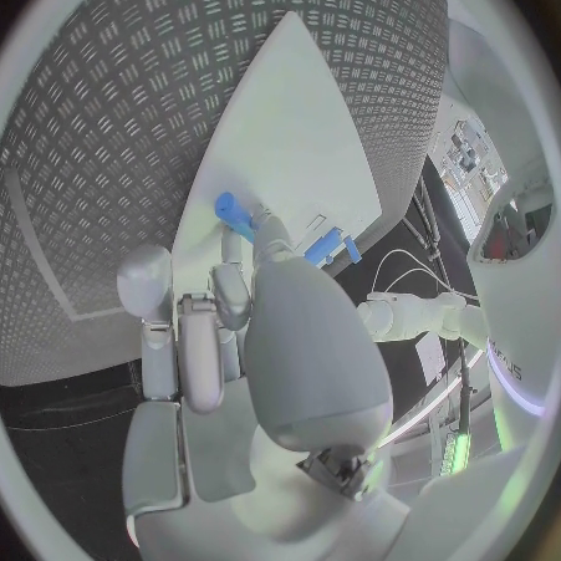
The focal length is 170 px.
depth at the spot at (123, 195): 6 cm
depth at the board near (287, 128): 8 cm
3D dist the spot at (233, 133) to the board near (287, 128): 3 cm
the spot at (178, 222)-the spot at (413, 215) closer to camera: The spot at (178, 222)
